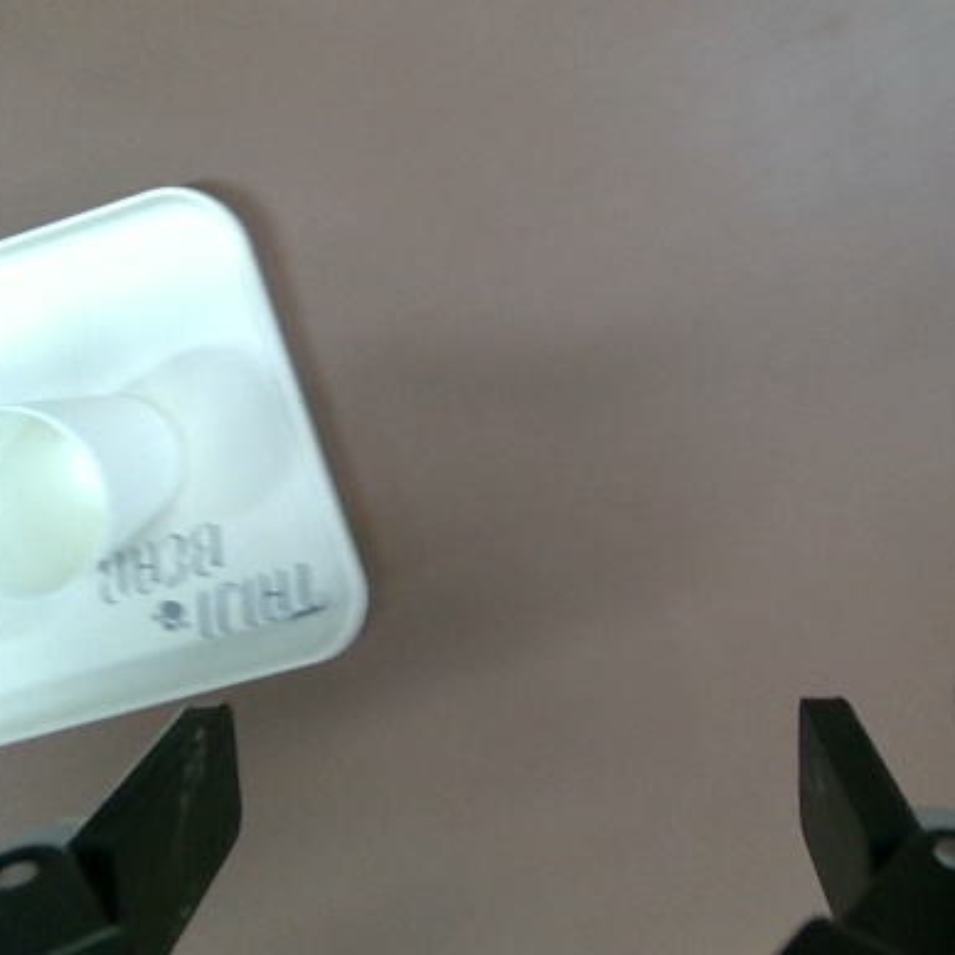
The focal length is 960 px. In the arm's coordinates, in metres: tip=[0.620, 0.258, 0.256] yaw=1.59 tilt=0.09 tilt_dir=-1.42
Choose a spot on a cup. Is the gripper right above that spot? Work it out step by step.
Cup: at (40, 486)
Where the gripper would land: (603, 430)
Error right in the image ~ -0.240 m
Error up in the image ~ -0.019 m
Image right, in the arm's axes = (cos(yaw), sin(yaw)) = (cos(1.59), sin(1.59)) = (-0.019, 1.000)
Image up, in the arm's axes = (-sin(yaw), cos(yaw)) = (-1.000, -0.019)
Move = error right * image right + error up * image up = -0.240 * (-0.019, 1.000) + (-0.019) * (-1.000, -0.019) = (0.024, -0.240) m
Target = tip + move = (0.620, 0.258) + (0.024, -0.240) = (0.644, 0.018) m
Distance to move = sqrt(0.024**2 + (-0.240)**2) = 0.241 m
Lined up (within 0.02 m)? 0.241 >= 0.02, so no
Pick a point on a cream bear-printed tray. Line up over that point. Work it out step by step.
Cream bear-printed tray: at (139, 296)
Where the gripper would land: (603, 430)
Error right in the image ~ -0.206 m
Error up in the image ~ 0.060 m
Image right, in the arm's axes = (cos(yaw), sin(yaw)) = (cos(1.59), sin(1.59)) = (-0.019, 1.000)
Image up, in the arm's axes = (-sin(yaw), cos(yaw)) = (-1.000, -0.019)
Move = error right * image right + error up * image up = -0.206 * (-0.019, 1.000) + 0.060 * (-1.000, -0.019) = (-0.056, -0.207) m
Target = tip + move = (0.620, 0.258) + (-0.056, -0.207) = (0.564, 0.051) m
Distance to move = sqrt((-0.056)**2 + (-0.207)**2) = 0.214 m
Lined up before moving (within 0.02 m)? 0.214 >= 0.02, so no
